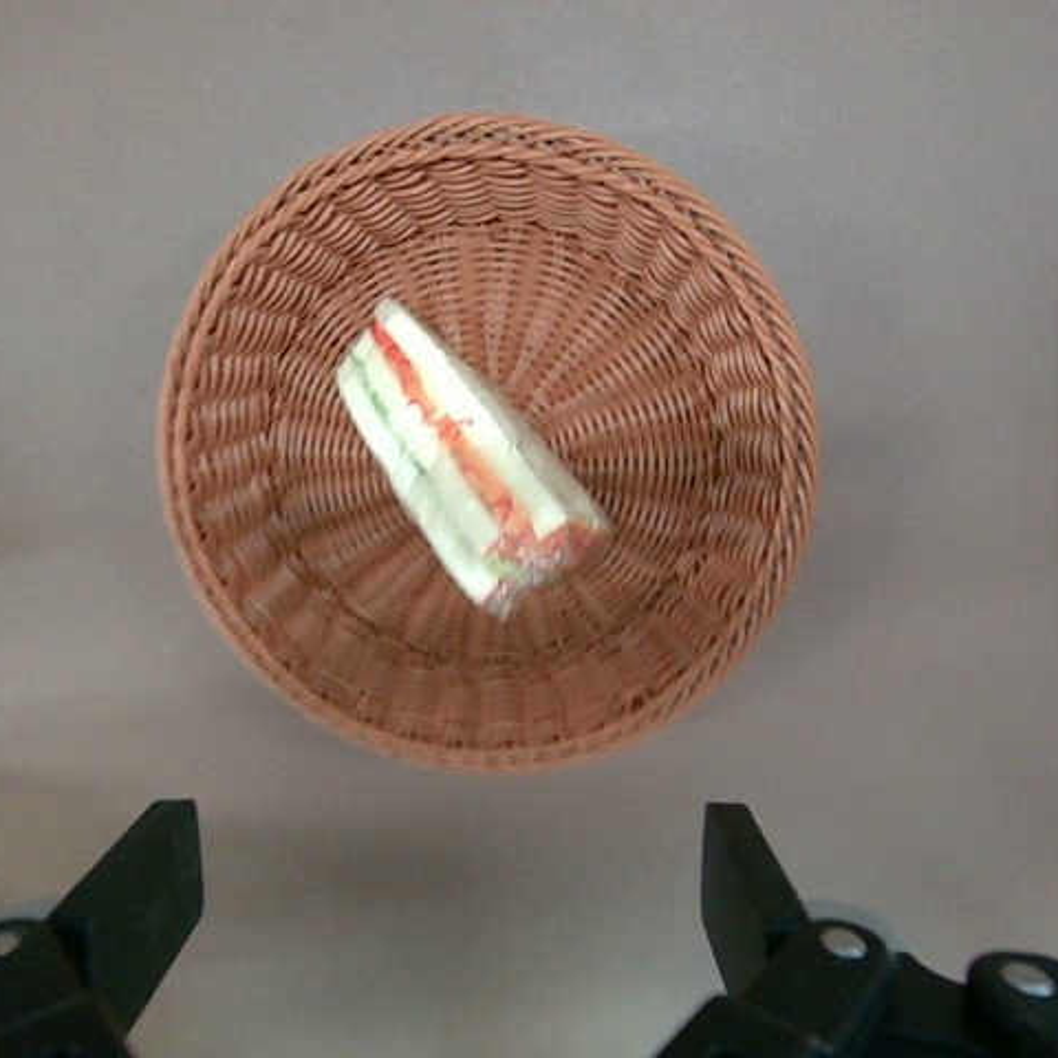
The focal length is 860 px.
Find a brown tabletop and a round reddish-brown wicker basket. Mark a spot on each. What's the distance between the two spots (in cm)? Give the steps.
Brown tabletop: at (31, 219), depth ≈ 41.0 cm
Round reddish-brown wicker basket: at (649, 375), depth ≈ 40.5 cm
Difference in the image plane ≈ 30.7 cm
Depth difference = 41.0 − 40.5 = 0.5 cm
Straight-line distance = √(difference in the image plane² + depth difference²) = √(30.7² + 0.5²) = 30.7 cm
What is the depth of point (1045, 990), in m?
0.092
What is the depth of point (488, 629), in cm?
44.3
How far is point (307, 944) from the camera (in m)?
0.515
